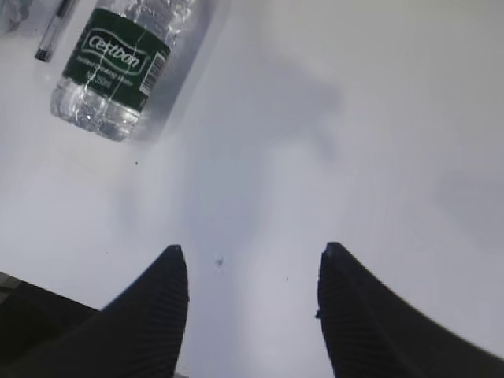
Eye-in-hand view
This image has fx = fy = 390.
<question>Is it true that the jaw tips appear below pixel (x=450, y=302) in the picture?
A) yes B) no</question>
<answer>B</answer>
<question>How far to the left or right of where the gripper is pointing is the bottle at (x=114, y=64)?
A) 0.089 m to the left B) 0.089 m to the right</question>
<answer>A</answer>
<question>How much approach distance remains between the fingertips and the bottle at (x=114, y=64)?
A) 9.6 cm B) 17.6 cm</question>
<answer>B</answer>
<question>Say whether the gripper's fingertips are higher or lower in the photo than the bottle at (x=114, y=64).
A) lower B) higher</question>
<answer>A</answer>
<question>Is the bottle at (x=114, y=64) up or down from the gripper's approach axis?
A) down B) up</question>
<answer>B</answer>
